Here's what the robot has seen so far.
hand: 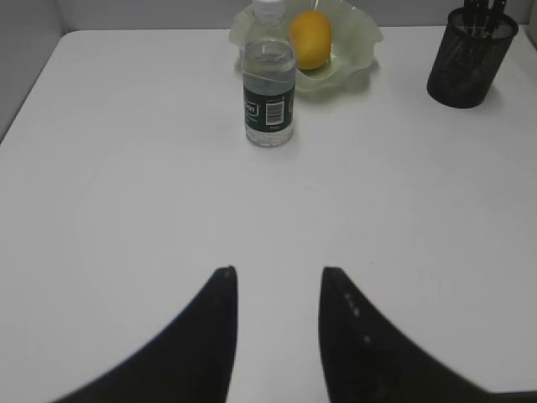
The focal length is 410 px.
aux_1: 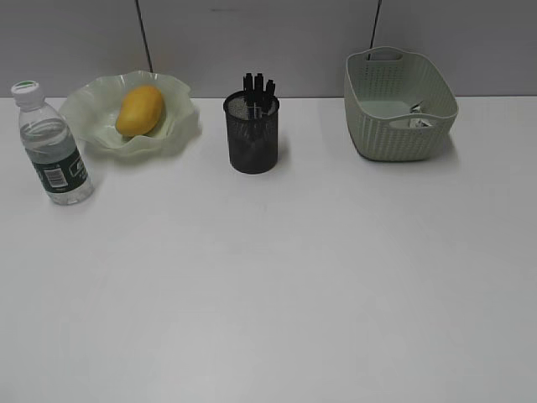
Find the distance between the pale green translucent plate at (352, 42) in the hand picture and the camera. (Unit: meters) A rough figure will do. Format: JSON {"estimate_m": 0.62}
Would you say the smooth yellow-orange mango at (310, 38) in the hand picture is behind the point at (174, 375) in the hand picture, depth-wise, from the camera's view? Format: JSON {"estimate": true}
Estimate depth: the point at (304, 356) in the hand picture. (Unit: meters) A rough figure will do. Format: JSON {"estimate_m": 0.34}
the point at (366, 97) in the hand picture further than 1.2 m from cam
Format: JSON {"estimate": false}
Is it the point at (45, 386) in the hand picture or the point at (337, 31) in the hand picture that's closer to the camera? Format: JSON {"estimate": "point at (45, 386) in the hand picture"}
